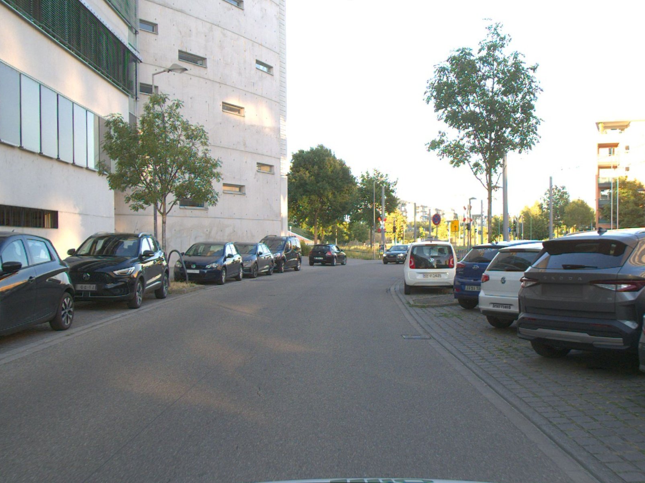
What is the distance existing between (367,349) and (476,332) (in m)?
2.55

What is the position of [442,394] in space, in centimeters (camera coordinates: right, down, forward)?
(127, 154, 684)

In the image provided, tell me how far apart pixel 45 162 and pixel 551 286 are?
18.9 metres

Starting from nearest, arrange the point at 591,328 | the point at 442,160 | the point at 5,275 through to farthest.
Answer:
the point at 591,328
the point at 5,275
the point at 442,160

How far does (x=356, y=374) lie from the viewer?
303 inches

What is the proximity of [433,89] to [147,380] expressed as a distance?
13513 millimetres

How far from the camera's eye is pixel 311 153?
225ft

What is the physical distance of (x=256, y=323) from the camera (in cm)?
1258

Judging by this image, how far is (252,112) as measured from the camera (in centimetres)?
4115

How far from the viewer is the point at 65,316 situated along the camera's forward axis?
11.0m

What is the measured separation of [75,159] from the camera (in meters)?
28.6

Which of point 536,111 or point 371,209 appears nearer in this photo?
point 536,111

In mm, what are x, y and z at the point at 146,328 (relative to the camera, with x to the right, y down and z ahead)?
(-3124, 1478, 11703)

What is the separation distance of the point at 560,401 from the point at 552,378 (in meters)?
1.06

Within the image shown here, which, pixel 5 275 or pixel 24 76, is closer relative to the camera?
pixel 5 275

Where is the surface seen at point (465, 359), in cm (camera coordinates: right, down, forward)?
(193, 153, 879)

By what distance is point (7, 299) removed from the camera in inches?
353

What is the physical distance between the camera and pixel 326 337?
10983mm

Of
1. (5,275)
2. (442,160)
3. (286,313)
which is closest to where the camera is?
(5,275)

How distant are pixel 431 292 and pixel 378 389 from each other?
1276cm

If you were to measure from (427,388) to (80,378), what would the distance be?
12.9ft

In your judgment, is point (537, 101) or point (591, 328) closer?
point (591, 328)

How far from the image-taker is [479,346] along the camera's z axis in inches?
387
